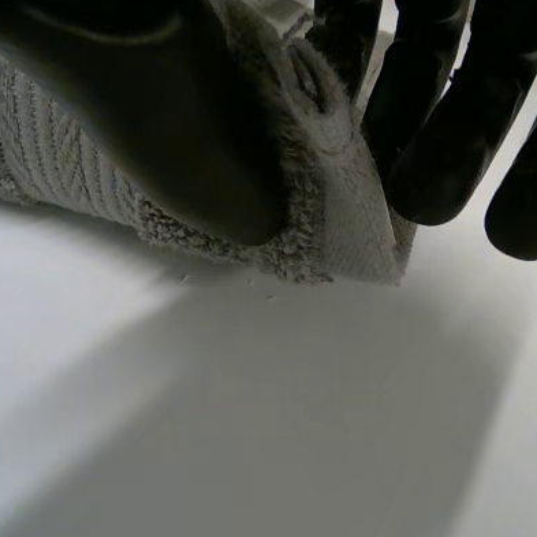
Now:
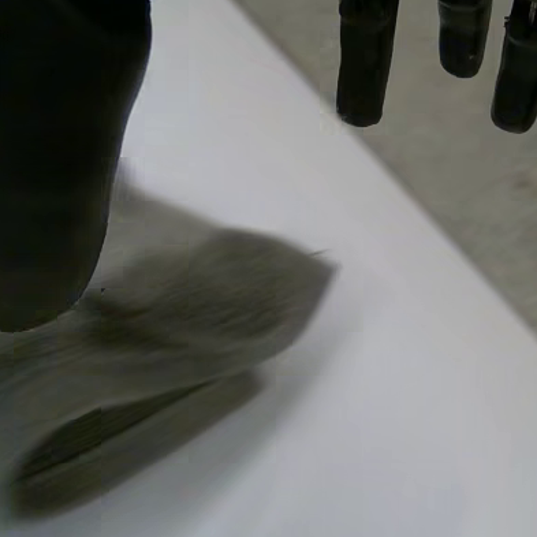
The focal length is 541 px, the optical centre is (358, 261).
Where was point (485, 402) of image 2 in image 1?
out of view
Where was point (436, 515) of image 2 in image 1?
out of view
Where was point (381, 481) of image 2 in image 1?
out of view
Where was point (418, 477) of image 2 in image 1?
out of view
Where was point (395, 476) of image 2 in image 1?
out of view
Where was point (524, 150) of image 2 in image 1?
out of view
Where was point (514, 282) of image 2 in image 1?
out of view
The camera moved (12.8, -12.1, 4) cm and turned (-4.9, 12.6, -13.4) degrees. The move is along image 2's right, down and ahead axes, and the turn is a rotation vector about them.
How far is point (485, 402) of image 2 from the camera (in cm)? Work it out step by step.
In image 1: out of view, so can't triangulate
Depth by eye ~ 46.7 cm
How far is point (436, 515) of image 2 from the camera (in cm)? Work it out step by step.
In image 1: out of view, so can't triangulate
Depth by eye ~ 35.0 cm
